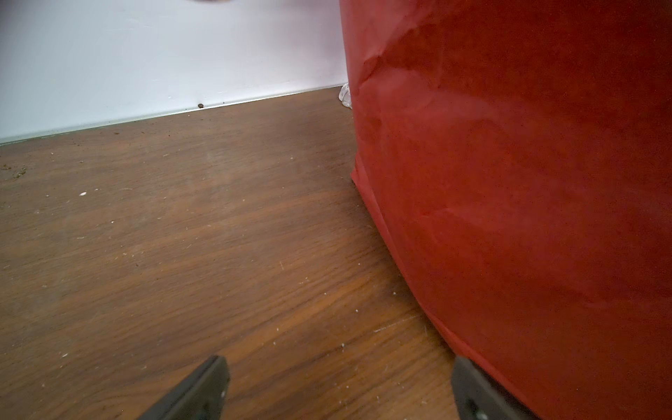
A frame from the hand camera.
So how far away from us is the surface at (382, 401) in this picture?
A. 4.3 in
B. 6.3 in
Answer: B.
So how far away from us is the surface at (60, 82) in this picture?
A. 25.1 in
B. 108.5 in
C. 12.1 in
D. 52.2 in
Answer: C.
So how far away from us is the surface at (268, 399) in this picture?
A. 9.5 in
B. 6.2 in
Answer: B.
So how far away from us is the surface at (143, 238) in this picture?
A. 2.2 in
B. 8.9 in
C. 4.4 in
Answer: B.
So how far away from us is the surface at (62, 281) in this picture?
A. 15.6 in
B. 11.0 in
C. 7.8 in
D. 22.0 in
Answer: C.
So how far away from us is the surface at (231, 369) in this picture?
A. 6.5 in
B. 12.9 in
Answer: A.
